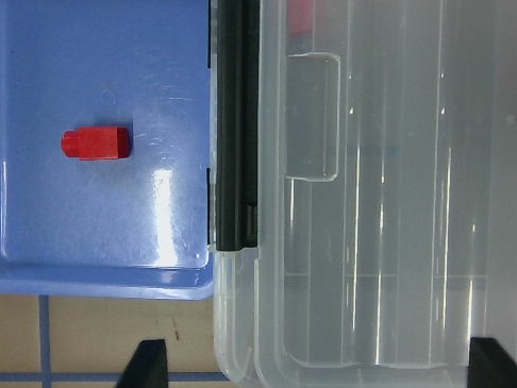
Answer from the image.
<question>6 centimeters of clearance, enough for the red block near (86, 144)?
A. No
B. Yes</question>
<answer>B.</answer>
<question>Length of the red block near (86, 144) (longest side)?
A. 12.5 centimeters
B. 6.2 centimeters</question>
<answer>B.</answer>
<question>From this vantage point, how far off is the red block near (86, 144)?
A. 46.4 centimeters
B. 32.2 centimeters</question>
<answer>A.</answer>
